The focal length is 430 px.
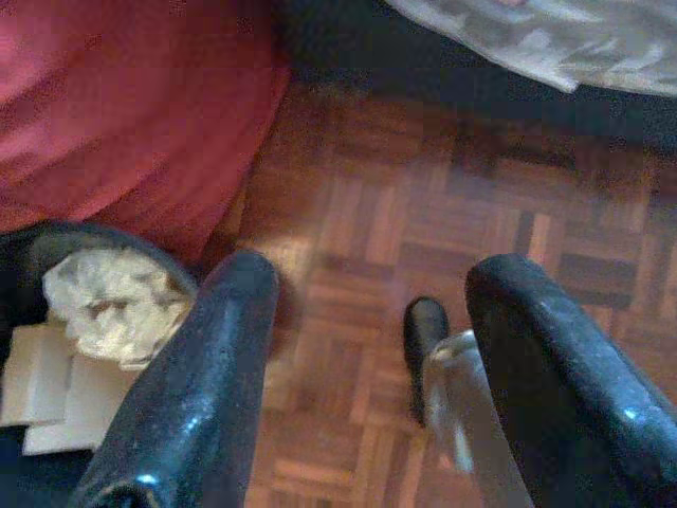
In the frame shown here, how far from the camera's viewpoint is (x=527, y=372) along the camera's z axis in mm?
73

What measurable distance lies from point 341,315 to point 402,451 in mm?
246

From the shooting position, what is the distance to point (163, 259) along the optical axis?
0.379 m

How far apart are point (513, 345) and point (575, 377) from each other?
0.018 meters

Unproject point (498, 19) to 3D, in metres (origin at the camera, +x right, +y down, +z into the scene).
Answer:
(0.150, -0.223, 0.400)

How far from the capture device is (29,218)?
0.333 meters

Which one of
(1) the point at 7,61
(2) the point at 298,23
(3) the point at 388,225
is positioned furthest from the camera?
(3) the point at 388,225

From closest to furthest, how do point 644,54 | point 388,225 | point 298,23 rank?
point 644,54
point 298,23
point 388,225

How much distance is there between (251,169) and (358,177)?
0.169 m

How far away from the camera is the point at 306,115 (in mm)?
664

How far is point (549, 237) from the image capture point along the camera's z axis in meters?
0.675

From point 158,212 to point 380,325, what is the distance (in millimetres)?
388

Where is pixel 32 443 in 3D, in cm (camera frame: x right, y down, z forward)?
(-32.8, 20.1, 45.1)

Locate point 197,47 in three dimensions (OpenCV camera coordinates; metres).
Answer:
(-0.136, -0.198, 0.402)

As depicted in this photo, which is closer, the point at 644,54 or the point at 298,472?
the point at 644,54

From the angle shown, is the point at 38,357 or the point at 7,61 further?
the point at 38,357

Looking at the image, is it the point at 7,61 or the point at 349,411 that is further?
the point at 349,411

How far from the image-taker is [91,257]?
1.454 feet

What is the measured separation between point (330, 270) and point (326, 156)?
18.1 centimetres

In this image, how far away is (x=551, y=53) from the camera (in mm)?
438

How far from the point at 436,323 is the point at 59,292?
488 millimetres

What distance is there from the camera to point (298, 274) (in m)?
0.691

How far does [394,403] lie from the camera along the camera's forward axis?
693 millimetres
